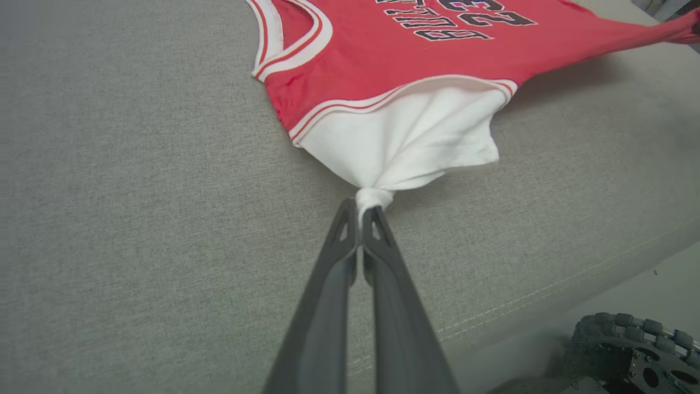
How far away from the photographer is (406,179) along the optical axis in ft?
0.410

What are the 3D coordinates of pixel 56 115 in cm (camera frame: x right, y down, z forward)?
(-22.1, -5.4, 19.0)

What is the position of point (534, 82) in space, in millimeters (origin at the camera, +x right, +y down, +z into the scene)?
(188, -106, 264)

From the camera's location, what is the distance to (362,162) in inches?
5.57

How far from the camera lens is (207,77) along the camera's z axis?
21.8 centimetres

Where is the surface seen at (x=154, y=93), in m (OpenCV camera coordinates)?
(-0.153, -0.075, 0.206)

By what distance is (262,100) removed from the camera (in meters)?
0.213

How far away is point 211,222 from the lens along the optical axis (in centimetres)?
17.1

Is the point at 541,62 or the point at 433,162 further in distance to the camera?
the point at 541,62

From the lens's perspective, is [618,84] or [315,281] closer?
[315,281]

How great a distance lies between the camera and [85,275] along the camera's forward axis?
149 millimetres

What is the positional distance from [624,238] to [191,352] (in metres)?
0.337

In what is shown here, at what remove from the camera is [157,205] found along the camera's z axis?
17.0cm

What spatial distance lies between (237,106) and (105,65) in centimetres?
12.5

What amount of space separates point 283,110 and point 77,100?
16.0cm

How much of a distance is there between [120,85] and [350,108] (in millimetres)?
190

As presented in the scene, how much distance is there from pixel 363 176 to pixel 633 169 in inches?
11.27

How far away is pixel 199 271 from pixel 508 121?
271 millimetres

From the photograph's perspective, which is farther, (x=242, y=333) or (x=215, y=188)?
(x=215, y=188)

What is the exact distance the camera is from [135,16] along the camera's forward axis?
0.825ft

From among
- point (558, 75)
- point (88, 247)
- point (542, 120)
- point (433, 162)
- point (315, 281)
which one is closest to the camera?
point (315, 281)

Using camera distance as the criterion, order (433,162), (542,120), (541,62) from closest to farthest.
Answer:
(433,162)
(541,62)
(542,120)

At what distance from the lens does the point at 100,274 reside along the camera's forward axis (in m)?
0.151
